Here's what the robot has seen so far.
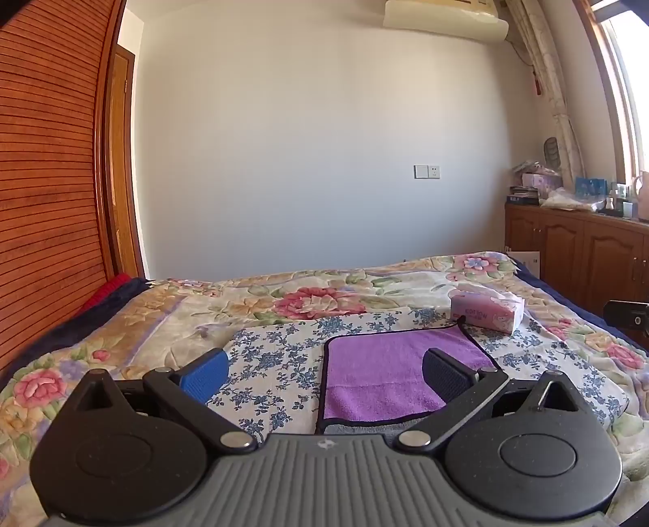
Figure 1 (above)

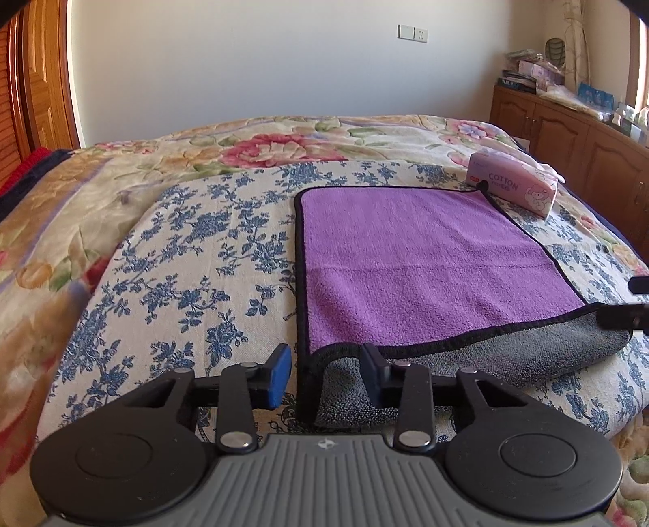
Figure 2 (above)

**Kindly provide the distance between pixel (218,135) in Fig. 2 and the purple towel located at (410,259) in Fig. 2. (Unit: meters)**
about 0.675 metres

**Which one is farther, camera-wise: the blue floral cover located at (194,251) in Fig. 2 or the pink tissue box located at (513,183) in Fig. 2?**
the pink tissue box

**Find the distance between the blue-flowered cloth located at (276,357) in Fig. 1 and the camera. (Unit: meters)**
about 0.552 metres

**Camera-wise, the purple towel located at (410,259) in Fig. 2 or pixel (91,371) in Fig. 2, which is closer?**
pixel (91,371) in Fig. 2

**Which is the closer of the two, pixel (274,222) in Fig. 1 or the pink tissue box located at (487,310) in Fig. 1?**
the pink tissue box located at (487,310) in Fig. 1

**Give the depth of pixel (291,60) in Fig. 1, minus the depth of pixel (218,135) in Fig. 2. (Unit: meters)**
0.819 metres

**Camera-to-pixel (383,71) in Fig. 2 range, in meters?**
about 1.319 metres

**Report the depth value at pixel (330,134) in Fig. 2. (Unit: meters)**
about 0.706 metres

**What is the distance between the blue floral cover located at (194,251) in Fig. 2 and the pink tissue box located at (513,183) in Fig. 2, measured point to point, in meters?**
about 0.458 metres

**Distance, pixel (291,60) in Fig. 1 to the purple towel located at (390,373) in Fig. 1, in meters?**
about 1.895 metres

